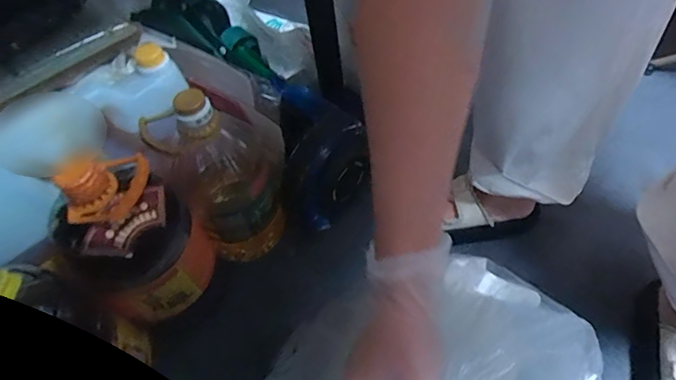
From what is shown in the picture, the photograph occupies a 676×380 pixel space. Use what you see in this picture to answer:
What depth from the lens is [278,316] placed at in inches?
35.05

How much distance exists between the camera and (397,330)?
283mm

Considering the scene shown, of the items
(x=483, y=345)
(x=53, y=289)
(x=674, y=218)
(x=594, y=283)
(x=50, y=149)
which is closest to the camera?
(x=483, y=345)

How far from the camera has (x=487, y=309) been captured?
1.364 ft

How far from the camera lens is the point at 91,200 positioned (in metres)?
0.53

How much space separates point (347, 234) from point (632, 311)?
0.50 m

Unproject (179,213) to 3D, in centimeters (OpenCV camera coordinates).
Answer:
(-21.2, 3.2, 61.0)

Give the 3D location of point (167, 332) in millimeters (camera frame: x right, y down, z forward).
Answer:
(-283, 236, 757)

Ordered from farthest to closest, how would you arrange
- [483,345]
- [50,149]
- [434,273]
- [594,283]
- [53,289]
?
1. [594,283]
2. [50,149]
3. [53,289]
4. [483,345]
5. [434,273]

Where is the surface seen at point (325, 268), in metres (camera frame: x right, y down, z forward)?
(-0.025, 0.157, 0.920)

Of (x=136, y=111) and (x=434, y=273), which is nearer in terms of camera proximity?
(x=434, y=273)

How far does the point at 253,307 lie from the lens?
863 millimetres

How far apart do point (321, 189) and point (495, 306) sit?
375mm

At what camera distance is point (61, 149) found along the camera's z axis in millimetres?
692

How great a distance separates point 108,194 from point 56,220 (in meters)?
0.10

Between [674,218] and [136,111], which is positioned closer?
[674,218]

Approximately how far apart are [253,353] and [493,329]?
58.5 cm

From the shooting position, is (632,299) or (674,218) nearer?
(674,218)

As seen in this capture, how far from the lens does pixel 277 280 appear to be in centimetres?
88.7

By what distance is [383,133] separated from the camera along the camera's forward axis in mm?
274

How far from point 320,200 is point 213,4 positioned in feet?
1.44

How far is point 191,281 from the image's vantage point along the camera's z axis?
2.226 ft

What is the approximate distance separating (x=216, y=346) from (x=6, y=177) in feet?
1.40
